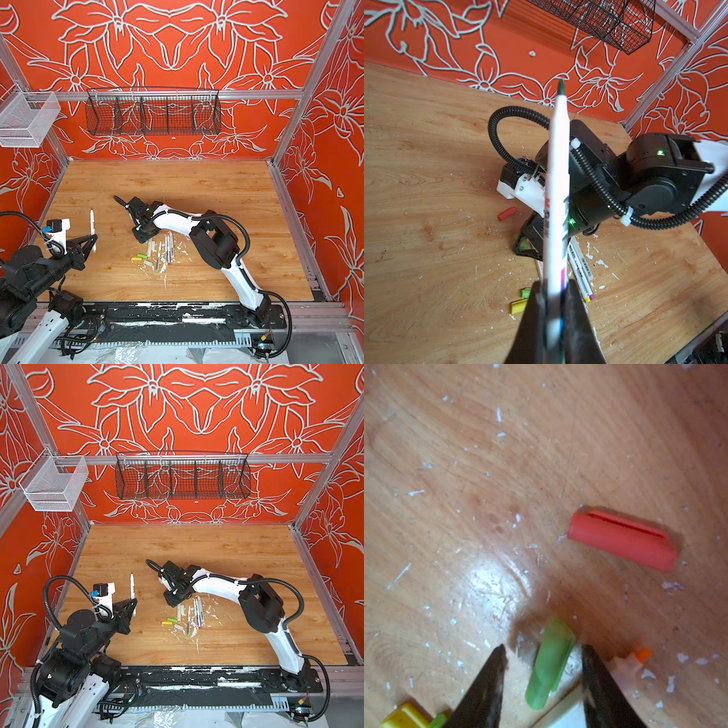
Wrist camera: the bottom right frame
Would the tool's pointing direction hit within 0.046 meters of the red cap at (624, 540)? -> no
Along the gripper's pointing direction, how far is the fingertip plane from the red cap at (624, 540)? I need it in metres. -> 0.010
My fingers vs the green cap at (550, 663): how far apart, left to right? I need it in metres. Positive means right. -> +0.004
